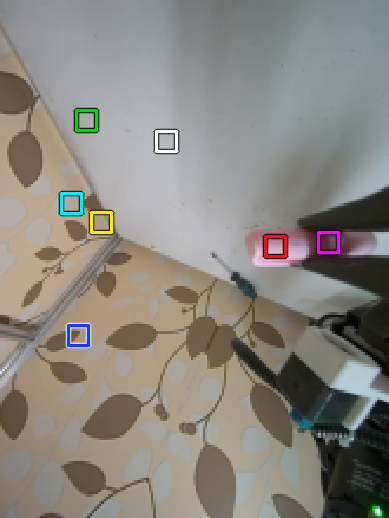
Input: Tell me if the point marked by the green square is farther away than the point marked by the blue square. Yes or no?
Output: no
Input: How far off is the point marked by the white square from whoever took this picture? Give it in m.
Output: ~0.353 m
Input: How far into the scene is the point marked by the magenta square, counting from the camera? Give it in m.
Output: ~0.087 m
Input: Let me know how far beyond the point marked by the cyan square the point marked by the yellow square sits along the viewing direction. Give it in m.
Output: ~0.151 m
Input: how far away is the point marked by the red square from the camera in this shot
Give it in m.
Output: ~0.083 m
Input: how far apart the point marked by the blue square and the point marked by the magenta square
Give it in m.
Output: ~0.800 m
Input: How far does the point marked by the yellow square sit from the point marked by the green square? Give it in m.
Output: ~0.409 m
